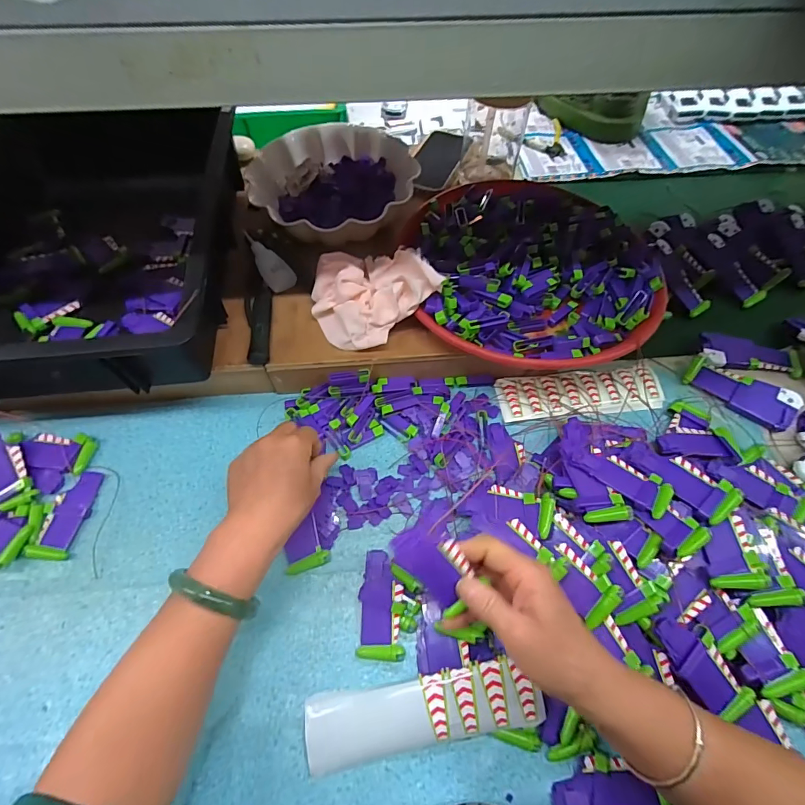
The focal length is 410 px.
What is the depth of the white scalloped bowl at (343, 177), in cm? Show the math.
Edges: (244, 175), (418, 175)
Real size ≈ 24.1 cm
Apparent size = 418 - 244 = 174 px
Distance from the camera = focal length × real size / apparent size = 410 × 24.1 / 174 = 56.8 cm
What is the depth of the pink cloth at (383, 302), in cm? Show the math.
Edges: (312, 289), (439, 289)
Real size ≈ 14.3 cm
Apparent size = 439 - 312 = 127 px
Distance from the camera = focal length × real size / apparent size = 410 × 14.3 / 127 = 46.2 cm
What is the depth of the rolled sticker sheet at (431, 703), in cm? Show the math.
Edges: (304, 745), (540, 691)
Real size ≈ 19.8 cm
Apparent size = √((540 - 304)² + (745 - 691)²) = 242 px
Distance from the camera = focal length × real size / apparent size = 410 × 19.8 / 242 = 33.5 cm
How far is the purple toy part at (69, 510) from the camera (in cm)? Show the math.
Edges: (99, 472), (41, 559)
Real size ≈ 10.8 cm
Apparent size = √((99 - 41)² + (559 - 472)²) = 105 px
Distance from the camera = focal length × real size / apparent size = 410 × 10.8 / 105 = 42.2 cm
